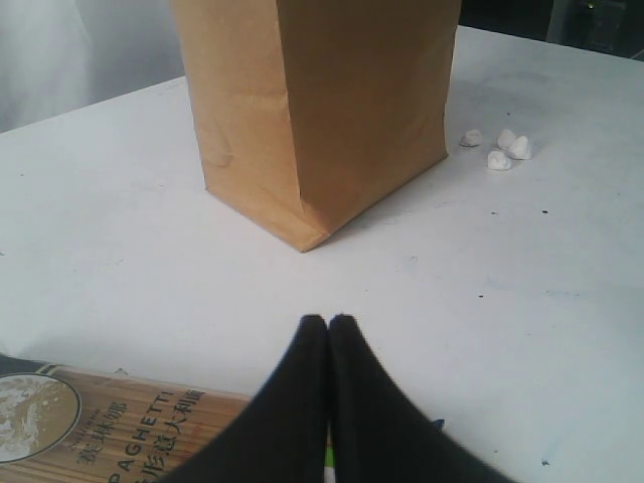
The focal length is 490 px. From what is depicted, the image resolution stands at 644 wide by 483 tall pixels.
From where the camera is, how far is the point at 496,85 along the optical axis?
66.6 cm

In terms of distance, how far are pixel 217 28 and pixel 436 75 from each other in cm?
18.9

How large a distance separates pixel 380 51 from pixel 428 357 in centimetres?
21.2

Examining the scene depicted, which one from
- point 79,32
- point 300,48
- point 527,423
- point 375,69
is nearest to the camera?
point 527,423

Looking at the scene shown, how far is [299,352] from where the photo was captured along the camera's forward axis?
9.6 cm

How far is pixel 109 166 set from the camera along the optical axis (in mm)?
546

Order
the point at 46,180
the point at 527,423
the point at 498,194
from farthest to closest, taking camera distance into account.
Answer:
1. the point at 46,180
2. the point at 498,194
3. the point at 527,423

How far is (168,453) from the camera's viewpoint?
0.772ft

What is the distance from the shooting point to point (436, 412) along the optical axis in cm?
28.0

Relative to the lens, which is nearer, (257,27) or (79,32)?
(257,27)

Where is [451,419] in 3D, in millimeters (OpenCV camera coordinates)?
(72, 111, 276)

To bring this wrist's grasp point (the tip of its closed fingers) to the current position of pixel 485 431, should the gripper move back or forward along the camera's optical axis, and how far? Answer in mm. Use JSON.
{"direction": "forward", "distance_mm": 150}

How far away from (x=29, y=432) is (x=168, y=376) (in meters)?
0.08

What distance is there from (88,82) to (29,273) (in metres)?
0.44

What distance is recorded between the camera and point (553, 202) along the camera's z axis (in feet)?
1.45

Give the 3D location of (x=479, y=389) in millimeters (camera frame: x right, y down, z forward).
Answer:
(92, 99, 290)

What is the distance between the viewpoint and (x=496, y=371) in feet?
0.98

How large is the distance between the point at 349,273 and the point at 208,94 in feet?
0.58

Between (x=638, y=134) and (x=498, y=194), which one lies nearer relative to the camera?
(x=498, y=194)

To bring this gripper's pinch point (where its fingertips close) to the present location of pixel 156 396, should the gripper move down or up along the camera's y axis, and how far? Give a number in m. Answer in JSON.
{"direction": "down", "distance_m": 0.063}

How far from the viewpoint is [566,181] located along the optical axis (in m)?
0.47

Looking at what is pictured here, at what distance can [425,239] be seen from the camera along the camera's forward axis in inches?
16.04

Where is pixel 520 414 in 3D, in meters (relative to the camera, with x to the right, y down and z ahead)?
(0.111, 0.108, 0.277)

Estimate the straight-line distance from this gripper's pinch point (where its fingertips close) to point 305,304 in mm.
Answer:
238

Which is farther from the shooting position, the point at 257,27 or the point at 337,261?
the point at 337,261

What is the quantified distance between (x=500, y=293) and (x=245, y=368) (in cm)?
18.5

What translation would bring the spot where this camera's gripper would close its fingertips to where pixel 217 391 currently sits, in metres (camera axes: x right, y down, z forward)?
(-0.064, 0.072, 0.179)
